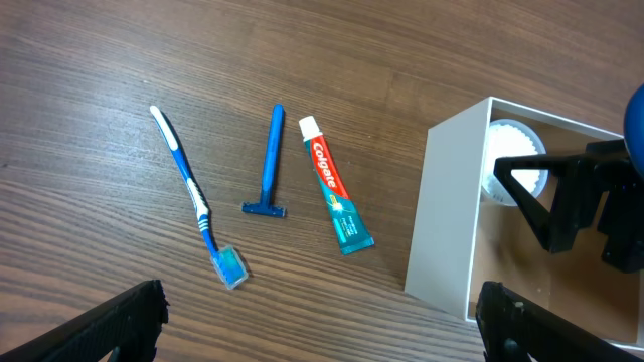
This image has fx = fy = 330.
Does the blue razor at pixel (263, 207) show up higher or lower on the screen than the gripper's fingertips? higher
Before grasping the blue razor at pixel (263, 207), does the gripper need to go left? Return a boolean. true
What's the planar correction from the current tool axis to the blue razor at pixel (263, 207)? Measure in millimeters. 57 mm to the left, then 90 mm down
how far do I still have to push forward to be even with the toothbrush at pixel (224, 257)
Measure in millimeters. 171 mm
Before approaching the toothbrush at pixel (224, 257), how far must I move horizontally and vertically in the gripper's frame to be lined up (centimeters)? 9.0 cm to the left, then 12.6 cm down
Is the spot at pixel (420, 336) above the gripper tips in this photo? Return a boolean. false
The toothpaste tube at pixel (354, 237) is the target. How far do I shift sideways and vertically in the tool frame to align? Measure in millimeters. 33 mm to the right, then 123 mm down
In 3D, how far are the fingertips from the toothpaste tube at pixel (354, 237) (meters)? 0.238 m
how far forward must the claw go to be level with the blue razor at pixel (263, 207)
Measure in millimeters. 204 mm
